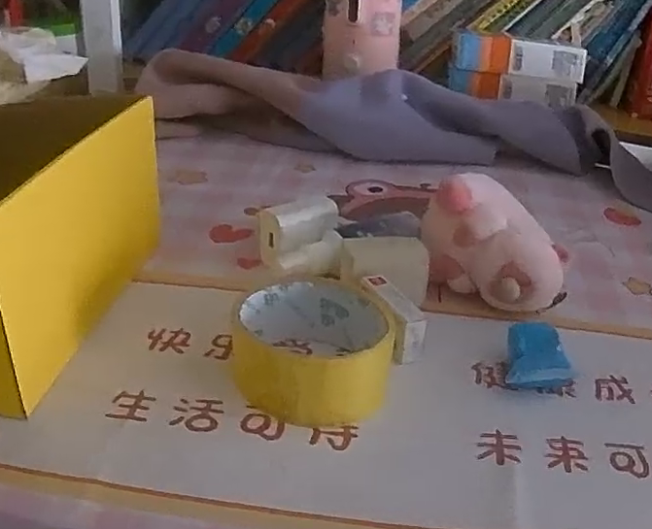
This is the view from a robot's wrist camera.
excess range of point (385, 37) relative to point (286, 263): 28.1 centimeters
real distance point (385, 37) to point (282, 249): 37.0 centimeters
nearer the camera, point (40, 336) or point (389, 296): point (40, 336)
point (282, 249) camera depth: 49.7 centimeters
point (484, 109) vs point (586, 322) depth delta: 24.2 centimeters
